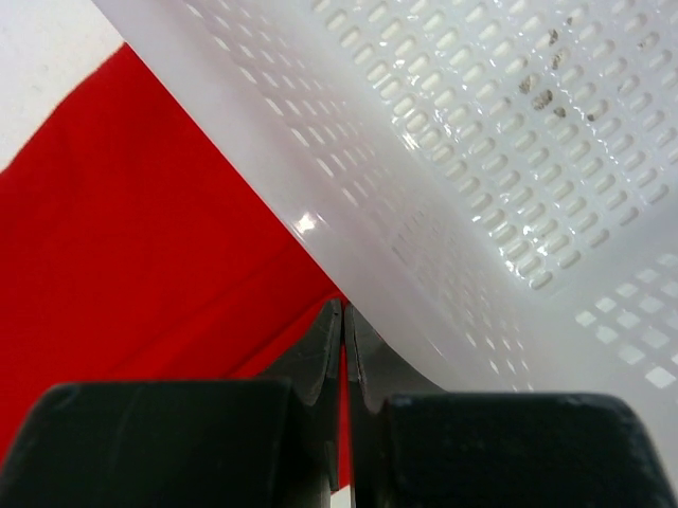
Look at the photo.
Checking: how far is point (50,72) from my camera right now? -> 20.3 cm
What's the depth of point (500,105) in this frame? -> 18.8 cm
distance camera point (506,110) -> 18.8 cm
How far apart are point (361,375) and point (545,19) in real space, point to point? -> 18.4 cm
Please report the distance between the lens and point (361,375). -> 8.2 cm
